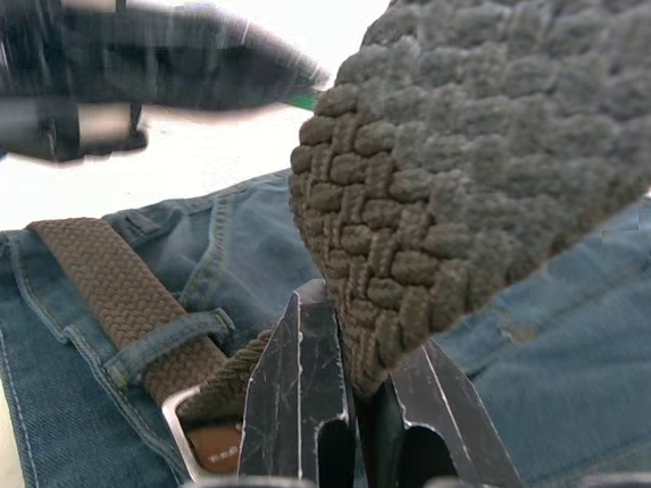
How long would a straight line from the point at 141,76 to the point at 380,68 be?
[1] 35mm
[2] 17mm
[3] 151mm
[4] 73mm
[4] 73mm

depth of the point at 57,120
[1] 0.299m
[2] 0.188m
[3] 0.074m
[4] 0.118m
[4] 0.118m

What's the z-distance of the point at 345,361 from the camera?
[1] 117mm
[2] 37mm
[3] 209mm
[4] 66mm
[4] 66mm

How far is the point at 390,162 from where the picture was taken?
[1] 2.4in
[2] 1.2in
[1] 2.4in

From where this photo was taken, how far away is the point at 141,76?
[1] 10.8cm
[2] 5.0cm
[1] 10.8cm

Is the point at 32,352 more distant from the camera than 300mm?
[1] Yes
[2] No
[2] No

